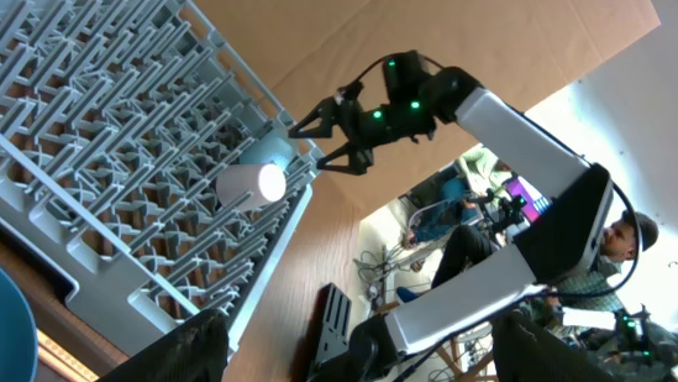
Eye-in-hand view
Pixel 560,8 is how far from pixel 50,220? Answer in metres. Approximately 0.909 metres.
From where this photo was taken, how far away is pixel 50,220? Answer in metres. Approximately 0.369 metres.
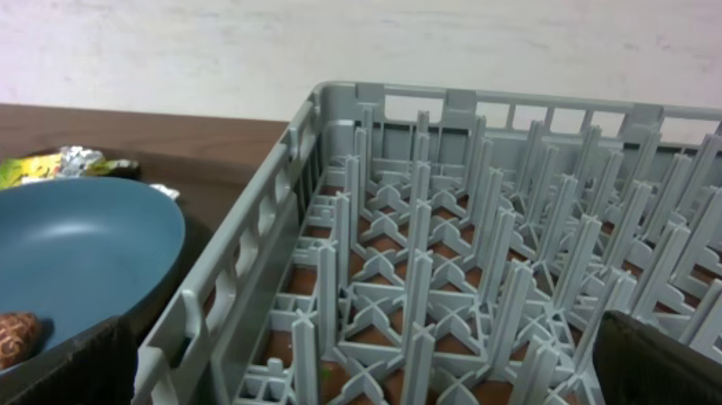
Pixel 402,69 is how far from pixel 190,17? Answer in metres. Approximately 0.280 metres.
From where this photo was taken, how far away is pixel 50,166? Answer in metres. Approximately 0.450 metres.
